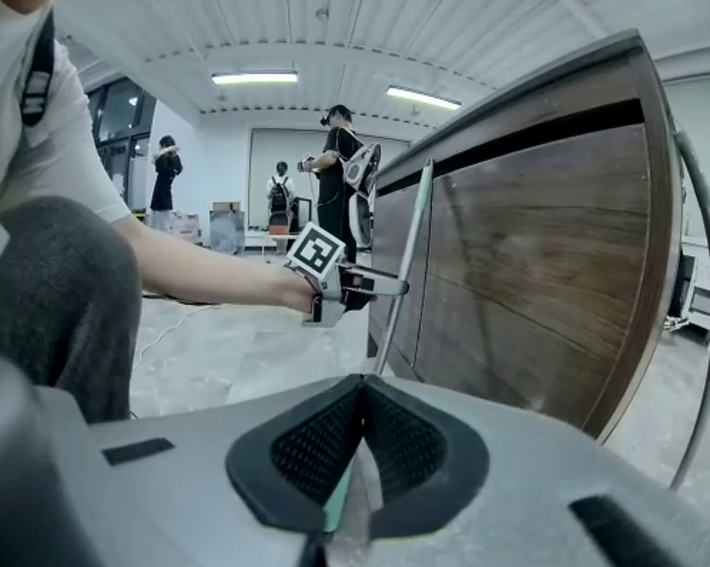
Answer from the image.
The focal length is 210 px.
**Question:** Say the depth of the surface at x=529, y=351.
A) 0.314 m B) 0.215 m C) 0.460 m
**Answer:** B

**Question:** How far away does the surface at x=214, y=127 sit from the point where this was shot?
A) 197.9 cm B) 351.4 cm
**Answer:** B

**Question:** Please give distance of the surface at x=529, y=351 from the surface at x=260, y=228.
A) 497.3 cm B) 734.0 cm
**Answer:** A

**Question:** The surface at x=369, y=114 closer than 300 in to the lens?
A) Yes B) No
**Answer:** A

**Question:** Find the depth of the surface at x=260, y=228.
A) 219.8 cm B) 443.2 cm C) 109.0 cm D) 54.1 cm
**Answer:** B

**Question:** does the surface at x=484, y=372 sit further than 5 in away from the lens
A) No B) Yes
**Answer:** B

